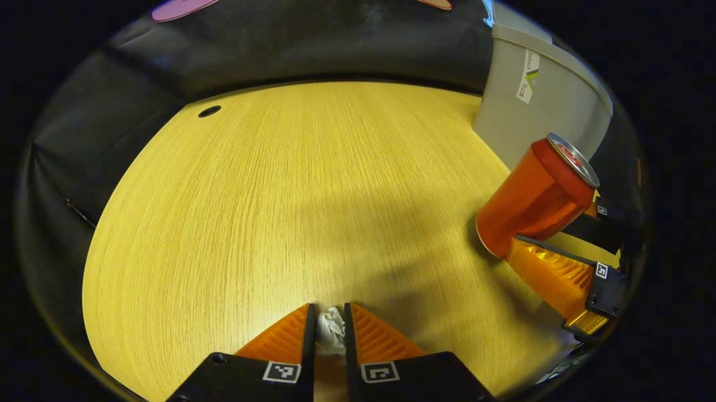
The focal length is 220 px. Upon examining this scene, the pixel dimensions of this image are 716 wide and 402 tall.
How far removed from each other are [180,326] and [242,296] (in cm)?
7.3

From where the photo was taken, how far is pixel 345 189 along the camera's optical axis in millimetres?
202

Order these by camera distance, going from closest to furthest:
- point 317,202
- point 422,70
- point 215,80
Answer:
point 317,202
point 215,80
point 422,70

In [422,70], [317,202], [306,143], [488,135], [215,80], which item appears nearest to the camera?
[317,202]

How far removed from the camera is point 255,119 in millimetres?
280

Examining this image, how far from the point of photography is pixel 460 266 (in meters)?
0.16

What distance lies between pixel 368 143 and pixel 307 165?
0.274 ft

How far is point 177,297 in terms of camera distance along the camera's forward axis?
114mm

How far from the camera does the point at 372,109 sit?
312 mm

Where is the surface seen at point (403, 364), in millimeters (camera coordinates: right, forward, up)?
(22, 61, -75)

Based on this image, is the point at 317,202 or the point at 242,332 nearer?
the point at 242,332

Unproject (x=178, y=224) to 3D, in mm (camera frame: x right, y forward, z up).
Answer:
(-181, 158, -23)

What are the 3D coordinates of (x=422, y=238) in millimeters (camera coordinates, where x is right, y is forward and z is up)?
(57, 176, -35)

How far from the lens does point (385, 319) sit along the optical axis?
0.13m

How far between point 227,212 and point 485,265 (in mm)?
248

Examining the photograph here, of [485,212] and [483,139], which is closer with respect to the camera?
[485,212]

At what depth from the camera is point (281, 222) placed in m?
0.17

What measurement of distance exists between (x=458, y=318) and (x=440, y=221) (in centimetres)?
10.0

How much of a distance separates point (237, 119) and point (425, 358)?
38.8 cm

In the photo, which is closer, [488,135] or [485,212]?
[485,212]

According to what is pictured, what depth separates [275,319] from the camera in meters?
0.12

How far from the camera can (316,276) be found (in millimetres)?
148

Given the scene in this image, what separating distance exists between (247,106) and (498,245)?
42.2 centimetres
